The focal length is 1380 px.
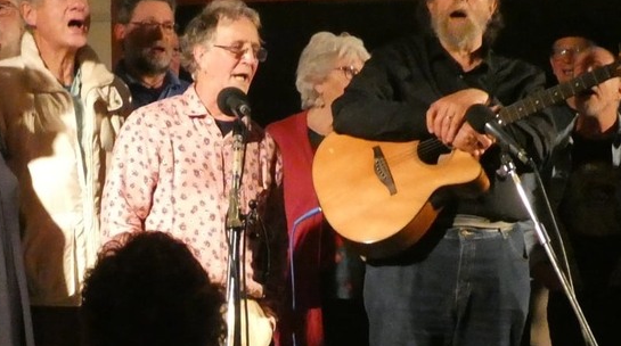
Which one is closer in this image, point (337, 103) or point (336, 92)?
point (337, 103)

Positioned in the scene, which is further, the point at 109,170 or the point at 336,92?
the point at 336,92

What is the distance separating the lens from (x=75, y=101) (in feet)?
13.5

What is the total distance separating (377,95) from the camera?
3.77m

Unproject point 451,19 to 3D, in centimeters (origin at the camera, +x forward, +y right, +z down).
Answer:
(377, 38, -41)

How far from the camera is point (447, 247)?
3624 millimetres

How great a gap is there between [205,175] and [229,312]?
451 millimetres

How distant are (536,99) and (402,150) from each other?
380 millimetres

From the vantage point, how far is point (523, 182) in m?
4.38

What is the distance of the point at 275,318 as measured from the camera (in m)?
3.90

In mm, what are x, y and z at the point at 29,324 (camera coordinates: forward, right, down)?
(3697, -761, 411)

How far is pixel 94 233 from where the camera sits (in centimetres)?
399

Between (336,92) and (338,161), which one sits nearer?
(338,161)

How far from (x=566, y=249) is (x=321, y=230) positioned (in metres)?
0.86

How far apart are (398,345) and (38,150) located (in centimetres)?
118

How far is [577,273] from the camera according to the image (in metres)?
4.64

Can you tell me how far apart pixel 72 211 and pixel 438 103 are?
3.68 feet

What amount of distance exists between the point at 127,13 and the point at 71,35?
0.73 metres

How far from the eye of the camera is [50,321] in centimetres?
399

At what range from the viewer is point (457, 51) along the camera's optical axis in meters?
3.77

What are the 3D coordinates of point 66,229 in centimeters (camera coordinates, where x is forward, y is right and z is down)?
(396, -70, 16)
